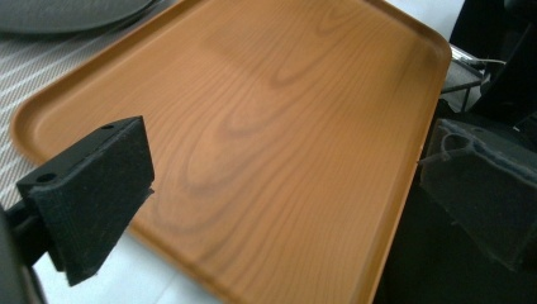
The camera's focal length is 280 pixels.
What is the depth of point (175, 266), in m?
0.164
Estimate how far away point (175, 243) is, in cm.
17.4
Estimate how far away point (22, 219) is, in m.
0.055
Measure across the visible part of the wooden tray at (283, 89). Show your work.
Real span ≈ 28.0 cm
Edge pixels: (70, 74), (408, 184)
Apparent span = √((408 - 70)² + (184 - 74)²) = 355 px
